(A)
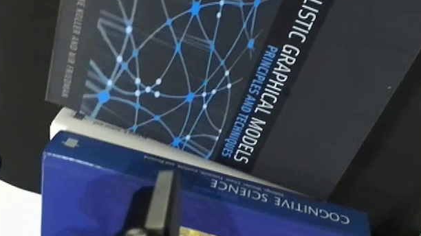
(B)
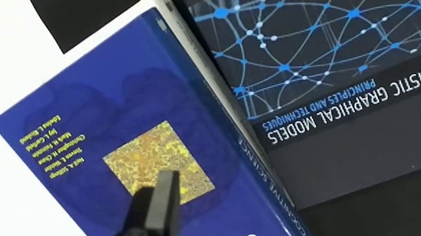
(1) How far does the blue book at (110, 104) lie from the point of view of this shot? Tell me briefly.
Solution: It's about 15.5 inches away.
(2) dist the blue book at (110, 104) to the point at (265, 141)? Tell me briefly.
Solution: Roughly 5.4 inches in a straight line.
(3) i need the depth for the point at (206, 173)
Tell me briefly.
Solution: The camera is 15.9 inches from the point at (206, 173).
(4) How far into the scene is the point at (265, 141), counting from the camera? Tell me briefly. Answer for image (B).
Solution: The depth is 16.3 inches.
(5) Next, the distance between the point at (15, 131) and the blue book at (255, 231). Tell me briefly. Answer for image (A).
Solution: Approximately 9.7 inches.
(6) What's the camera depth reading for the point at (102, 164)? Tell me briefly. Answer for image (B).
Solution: Somewhere near 16.6 inches.
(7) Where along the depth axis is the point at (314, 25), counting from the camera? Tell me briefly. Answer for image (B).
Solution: Looks like 14.4 inches.
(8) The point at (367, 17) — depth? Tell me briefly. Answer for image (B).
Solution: It's 14.1 inches away.
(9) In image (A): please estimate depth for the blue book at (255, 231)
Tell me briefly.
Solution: The camera is 14.4 inches from the blue book at (255, 231).
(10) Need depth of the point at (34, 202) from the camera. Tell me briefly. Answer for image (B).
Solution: It's 21.9 inches away.
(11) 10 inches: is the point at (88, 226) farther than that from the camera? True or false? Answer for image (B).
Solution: True.
